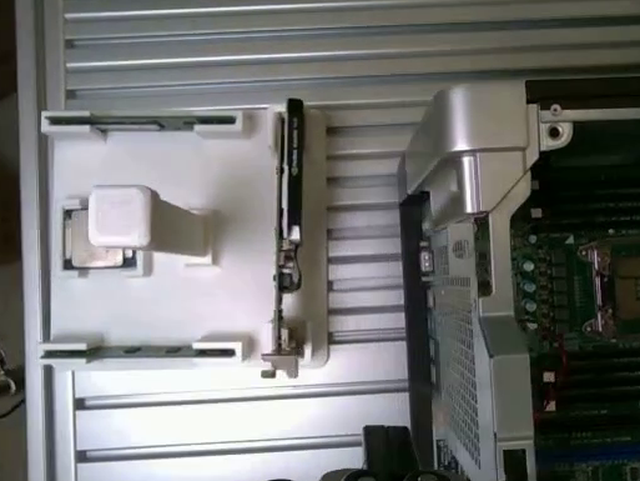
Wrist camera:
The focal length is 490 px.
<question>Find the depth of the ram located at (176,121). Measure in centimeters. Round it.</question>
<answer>37 centimeters.</answer>
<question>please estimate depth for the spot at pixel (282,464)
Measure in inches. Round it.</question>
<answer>14 inches.</answer>
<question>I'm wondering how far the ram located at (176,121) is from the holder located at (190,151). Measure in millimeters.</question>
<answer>25 millimeters.</answer>
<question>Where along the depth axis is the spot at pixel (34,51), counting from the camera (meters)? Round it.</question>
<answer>0.40 meters.</answer>
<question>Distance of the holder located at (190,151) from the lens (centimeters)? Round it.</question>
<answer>38 centimeters.</answer>
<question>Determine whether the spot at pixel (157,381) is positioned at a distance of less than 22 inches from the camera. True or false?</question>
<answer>True.</answer>
